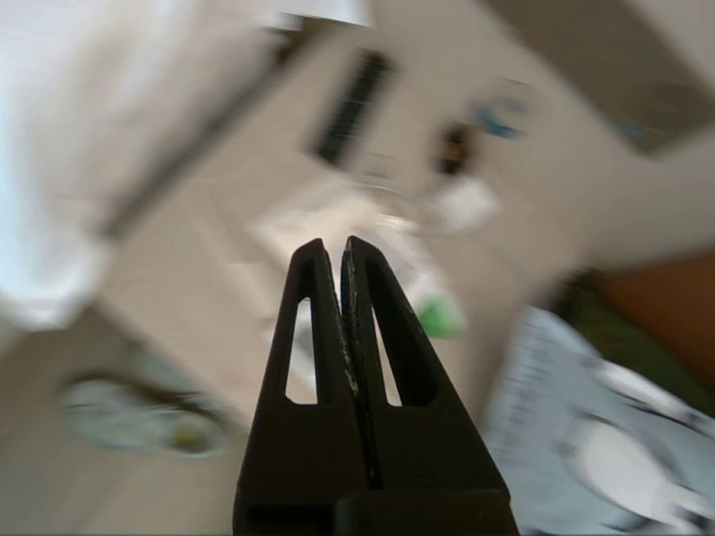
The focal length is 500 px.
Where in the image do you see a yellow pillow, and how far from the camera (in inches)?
not visible
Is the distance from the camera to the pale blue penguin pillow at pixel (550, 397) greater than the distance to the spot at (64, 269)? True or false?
true
